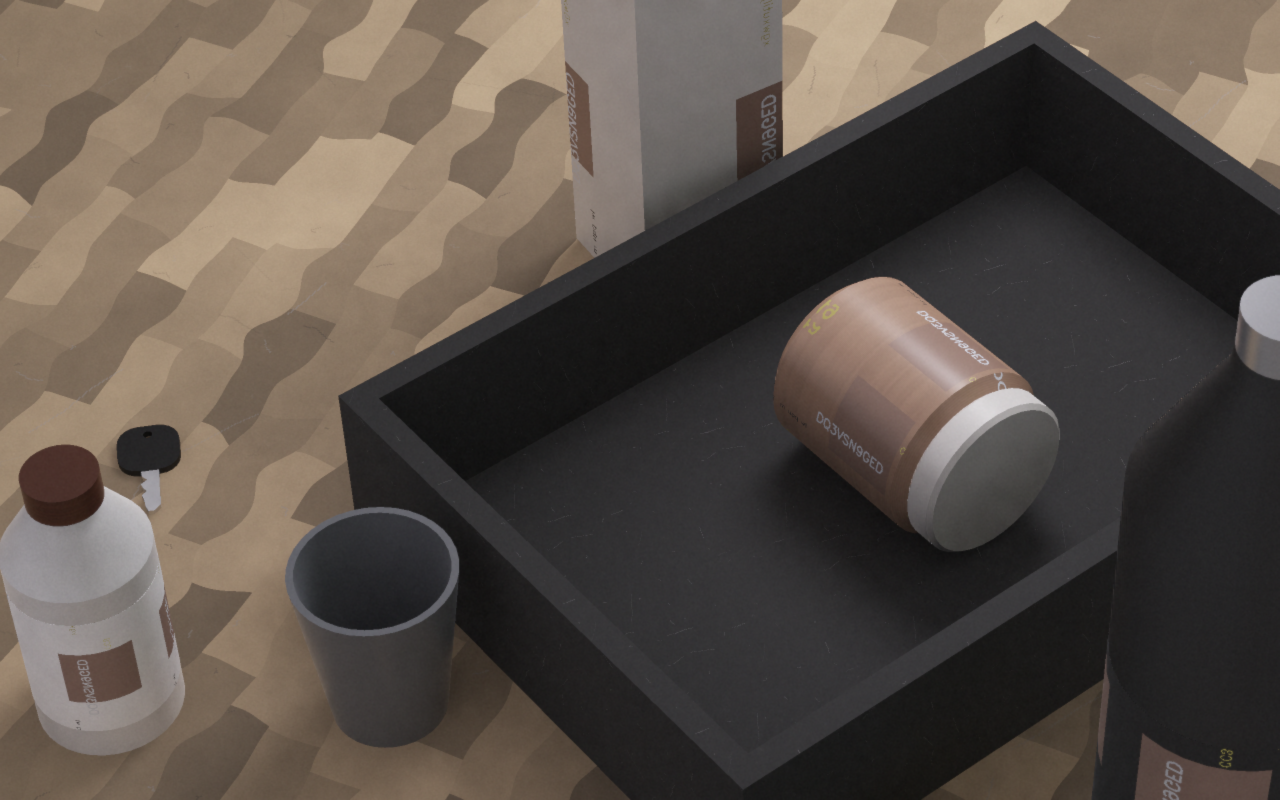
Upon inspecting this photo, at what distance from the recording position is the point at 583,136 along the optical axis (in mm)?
1410

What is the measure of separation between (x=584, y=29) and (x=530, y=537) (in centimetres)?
21.8

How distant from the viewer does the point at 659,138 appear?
1.360 m

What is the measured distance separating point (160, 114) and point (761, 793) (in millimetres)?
554

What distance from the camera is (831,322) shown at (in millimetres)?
1307

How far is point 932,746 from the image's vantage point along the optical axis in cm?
121.1

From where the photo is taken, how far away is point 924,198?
1.451m

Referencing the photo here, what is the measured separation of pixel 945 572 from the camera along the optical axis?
130.8 centimetres

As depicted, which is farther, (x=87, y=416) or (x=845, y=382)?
(x=87, y=416)

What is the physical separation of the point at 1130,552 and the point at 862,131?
0.413m

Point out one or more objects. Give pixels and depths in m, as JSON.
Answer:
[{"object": "jar", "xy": [915, 414], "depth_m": 1.273}, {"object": "cup", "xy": [374, 592], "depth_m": 1.264}]

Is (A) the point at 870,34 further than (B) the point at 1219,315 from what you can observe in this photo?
Yes

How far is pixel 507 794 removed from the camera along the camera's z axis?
4.062ft

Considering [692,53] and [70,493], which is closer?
[70,493]

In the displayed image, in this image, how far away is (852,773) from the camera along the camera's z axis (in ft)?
3.885

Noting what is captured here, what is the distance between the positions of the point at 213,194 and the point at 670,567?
12.79 inches

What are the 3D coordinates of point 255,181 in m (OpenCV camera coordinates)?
(-0.181, -0.103, 1.504)

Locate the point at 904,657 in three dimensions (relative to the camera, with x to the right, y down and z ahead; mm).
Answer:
(98, 95, 1182)
